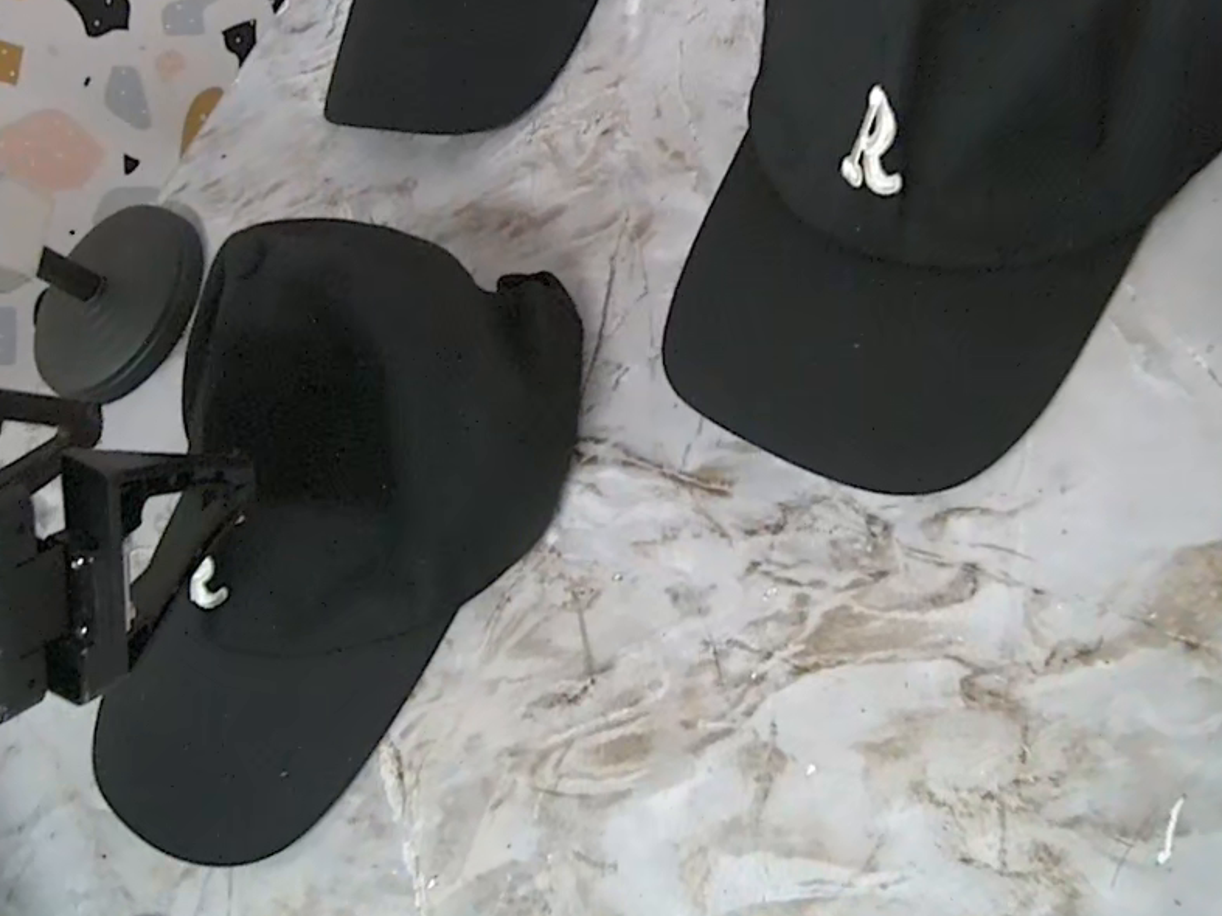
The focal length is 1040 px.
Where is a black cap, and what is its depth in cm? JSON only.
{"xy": [1008, 11], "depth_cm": 36.6}
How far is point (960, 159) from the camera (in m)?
0.36
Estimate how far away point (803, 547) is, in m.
0.39
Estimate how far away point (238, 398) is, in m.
0.42
